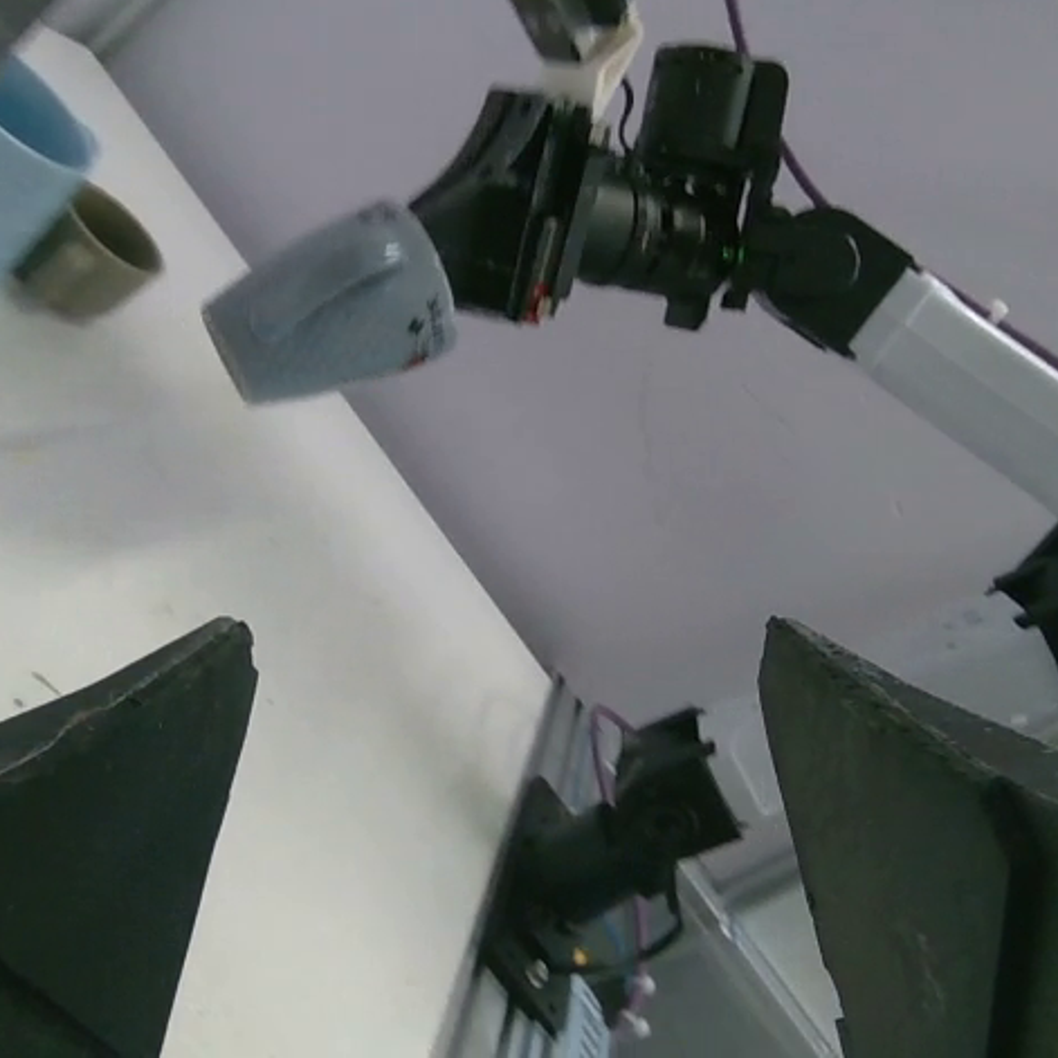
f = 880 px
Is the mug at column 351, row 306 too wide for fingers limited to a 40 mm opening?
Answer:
Yes.
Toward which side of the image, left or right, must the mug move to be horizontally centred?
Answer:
Right.
